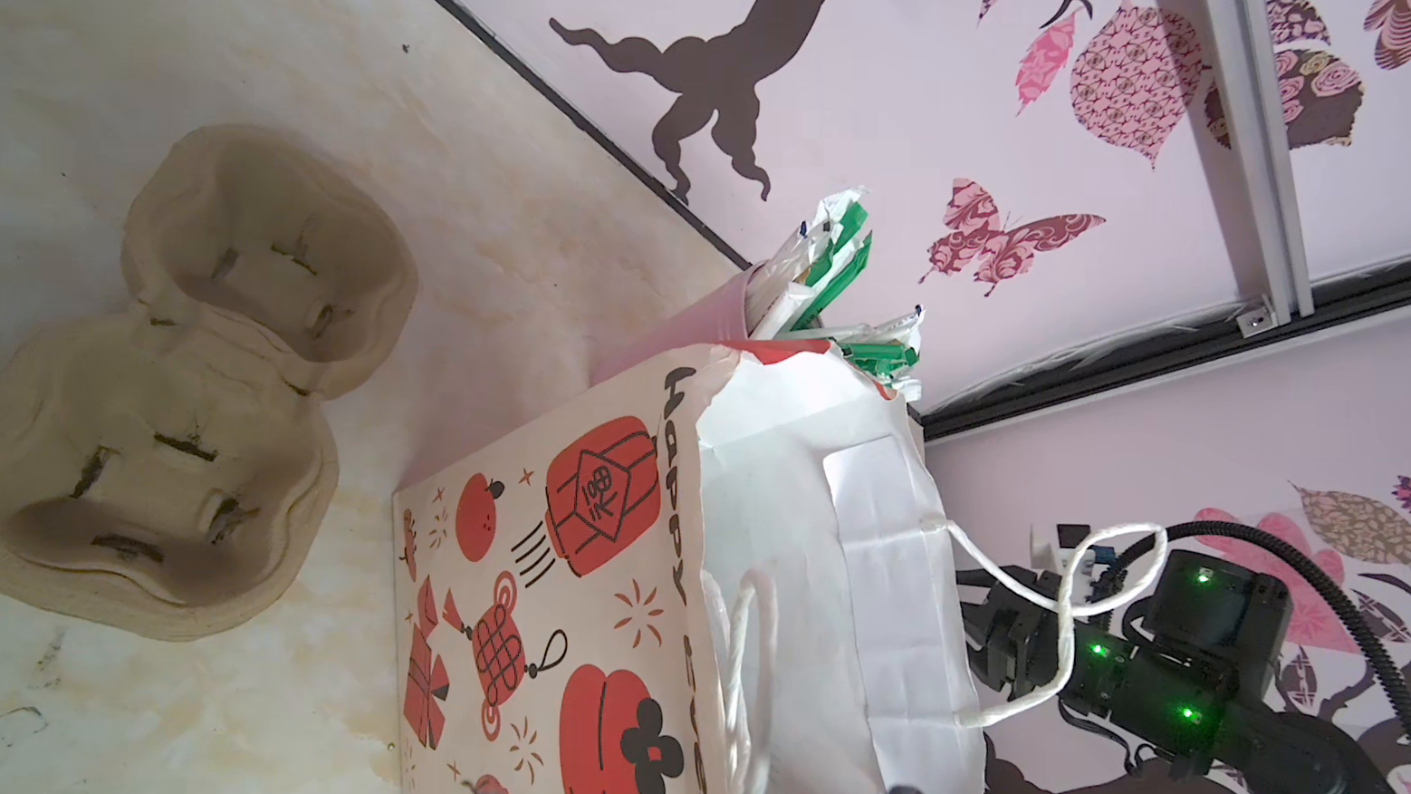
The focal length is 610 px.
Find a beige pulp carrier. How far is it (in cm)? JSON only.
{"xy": [157, 387], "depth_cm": 24.9}
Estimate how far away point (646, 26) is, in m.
0.506
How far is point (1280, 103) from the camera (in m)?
0.477
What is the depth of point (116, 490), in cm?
24.8
